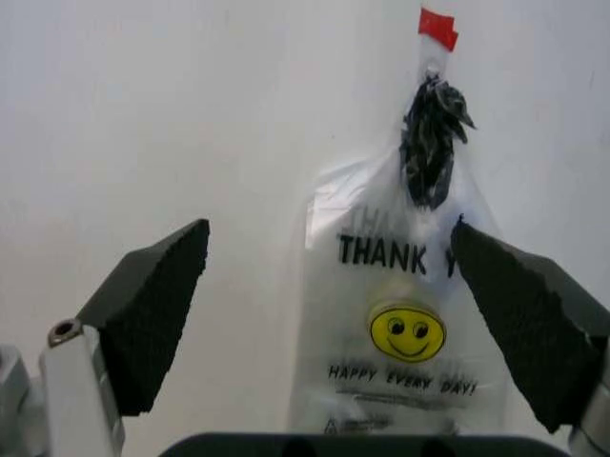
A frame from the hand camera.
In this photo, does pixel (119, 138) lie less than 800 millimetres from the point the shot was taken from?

Yes

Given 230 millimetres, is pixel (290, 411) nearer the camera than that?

No

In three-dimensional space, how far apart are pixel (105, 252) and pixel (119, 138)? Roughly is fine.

120 millimetres

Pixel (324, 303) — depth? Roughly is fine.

423 millimetres

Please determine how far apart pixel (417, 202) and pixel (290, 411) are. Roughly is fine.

285 millimetres

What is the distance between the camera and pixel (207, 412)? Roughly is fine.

464 millimetres

